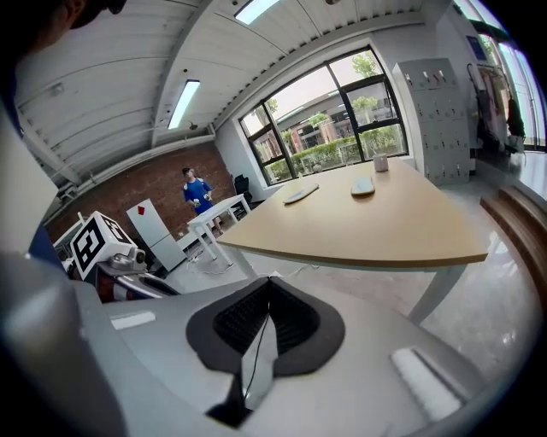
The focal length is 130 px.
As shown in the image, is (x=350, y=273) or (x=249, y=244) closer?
(x=249, y=244)

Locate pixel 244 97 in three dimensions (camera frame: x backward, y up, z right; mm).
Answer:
(-2258, 2580, -609)

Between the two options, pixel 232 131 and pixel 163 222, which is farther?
pixel 232 131

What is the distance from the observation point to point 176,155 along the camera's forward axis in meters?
2.73

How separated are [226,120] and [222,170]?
1.48m

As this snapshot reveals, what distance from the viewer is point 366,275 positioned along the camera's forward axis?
0.79 metres

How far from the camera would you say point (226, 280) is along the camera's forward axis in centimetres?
140.3

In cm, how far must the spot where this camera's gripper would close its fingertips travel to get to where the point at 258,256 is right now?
157.9

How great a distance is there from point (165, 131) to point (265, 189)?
291.0 cm

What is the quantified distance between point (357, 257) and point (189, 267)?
2607 mm

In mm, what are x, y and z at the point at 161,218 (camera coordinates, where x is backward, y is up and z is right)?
(-2442, -109, -2578)

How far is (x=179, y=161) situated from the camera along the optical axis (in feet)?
9.17

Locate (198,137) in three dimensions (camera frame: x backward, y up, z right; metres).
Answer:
(-2.872, 2.021, -1.961)

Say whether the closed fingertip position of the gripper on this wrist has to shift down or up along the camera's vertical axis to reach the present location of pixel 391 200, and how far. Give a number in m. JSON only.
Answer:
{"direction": "up", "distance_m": 0.099}

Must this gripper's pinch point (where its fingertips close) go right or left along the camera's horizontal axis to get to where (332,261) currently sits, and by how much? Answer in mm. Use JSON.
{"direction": "right", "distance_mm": 152}

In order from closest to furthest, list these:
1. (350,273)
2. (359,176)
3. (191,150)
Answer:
(359,176)
(350,273)
(191,150)

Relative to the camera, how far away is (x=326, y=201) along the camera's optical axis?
557 mm

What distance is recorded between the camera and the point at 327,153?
98.50 inches

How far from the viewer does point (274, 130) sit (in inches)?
107.50

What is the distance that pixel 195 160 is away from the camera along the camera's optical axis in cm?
314.8

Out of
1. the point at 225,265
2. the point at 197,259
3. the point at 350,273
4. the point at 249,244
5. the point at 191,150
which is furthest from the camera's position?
the point at 191,150

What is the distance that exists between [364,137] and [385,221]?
103.53 inches

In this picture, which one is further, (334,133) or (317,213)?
(334,133)

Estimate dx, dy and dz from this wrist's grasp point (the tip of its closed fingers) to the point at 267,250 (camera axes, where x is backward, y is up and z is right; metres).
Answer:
(-0.314, -0.071, -0.010)

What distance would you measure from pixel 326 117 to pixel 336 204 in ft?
8.62

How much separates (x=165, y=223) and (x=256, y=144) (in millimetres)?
3078

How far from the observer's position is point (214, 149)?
360.0 cm
